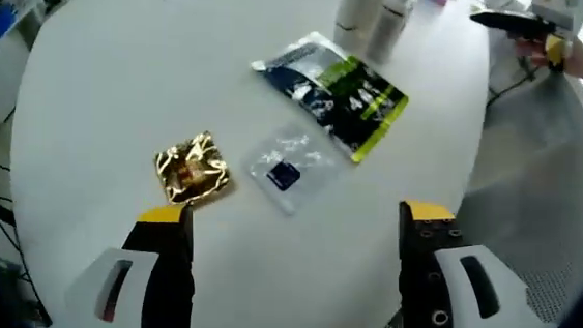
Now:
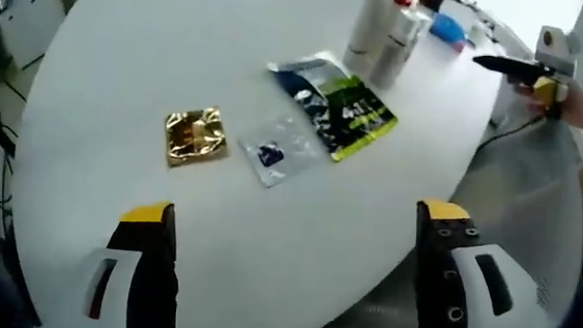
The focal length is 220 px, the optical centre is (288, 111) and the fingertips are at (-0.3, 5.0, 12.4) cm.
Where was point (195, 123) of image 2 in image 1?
[189, 158]
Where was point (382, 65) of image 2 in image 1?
[379, 39]
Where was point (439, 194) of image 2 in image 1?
[462, 170]
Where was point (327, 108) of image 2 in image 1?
[332, 101]
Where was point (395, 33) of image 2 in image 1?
[388, 2]
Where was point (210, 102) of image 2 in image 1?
[200, 130]
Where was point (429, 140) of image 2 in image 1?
[441, 113]
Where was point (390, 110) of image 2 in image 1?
[398, 88]
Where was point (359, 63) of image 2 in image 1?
[352, 40]
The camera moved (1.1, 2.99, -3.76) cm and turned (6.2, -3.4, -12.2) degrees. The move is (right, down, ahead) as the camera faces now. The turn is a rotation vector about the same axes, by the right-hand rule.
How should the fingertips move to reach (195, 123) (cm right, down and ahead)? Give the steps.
In image 1: (189, 158)
Lens distortion: small
Corrected for the turn = (189, 158) rotated by (-6.2, 3.4, 12.2) degrees = (192, 161)
Shift in y = 161 − 123 = 38 px
Pixels from centre = 161 − 111 = 50 px
Depth = (focal length × move down − pixels from centre × move ahead) ÷ shift = (220 × 2.99 − 50 × (-3.76)) ÷ 38 = (657.8 − (-188)) ÷ 38 = 845.8 ÷ 38 = 22.3 cm
Right of the camera ≈ -10.0 cm
Down from the camera ≈ 1.3 cm
From the fingertips = (right, down, depth) − fingertips = (-10.0, 1.3, 22.3) − (-0.3, 5.0, 12.4) = (-9.7, -3.7, 9.9) cm
Would the fingertips close on that exact spot? no
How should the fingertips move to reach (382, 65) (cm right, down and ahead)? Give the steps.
In image 1: (379, 39)
Lens distortion: too large to triangulate
Depth by eye ≈ 28.5 cm
Right of the camera ≈ 13.2 cm
Down from the camera ≈ -6.5 cm
From the fingertips = (right, down, depth) − fingertips = (13.2, -6.5, 28.5) − (-0.3, 5.0, 12.4) = (13.5, -11.5, 16.1) cm
Would the fingertips close on that exact spot? no
